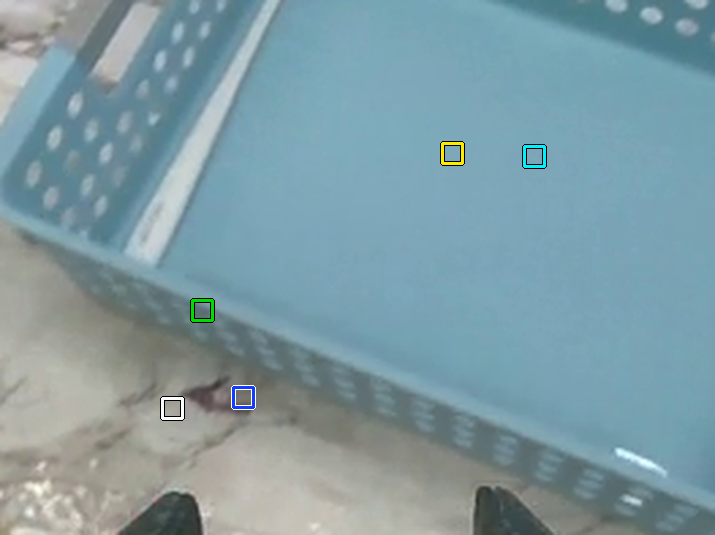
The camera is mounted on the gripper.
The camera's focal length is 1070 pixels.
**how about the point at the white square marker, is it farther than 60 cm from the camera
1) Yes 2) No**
2

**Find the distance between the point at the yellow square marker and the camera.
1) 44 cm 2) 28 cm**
1

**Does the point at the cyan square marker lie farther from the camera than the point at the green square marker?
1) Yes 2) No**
1

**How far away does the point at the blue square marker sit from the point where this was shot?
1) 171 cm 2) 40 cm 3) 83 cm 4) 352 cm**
2

